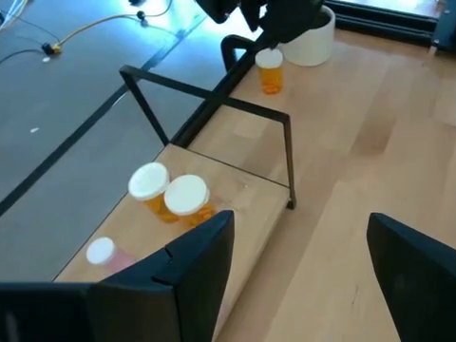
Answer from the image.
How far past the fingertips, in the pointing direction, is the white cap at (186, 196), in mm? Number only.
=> 196
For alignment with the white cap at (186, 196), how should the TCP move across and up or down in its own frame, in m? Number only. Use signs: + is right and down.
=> [-0.102, 0.075]
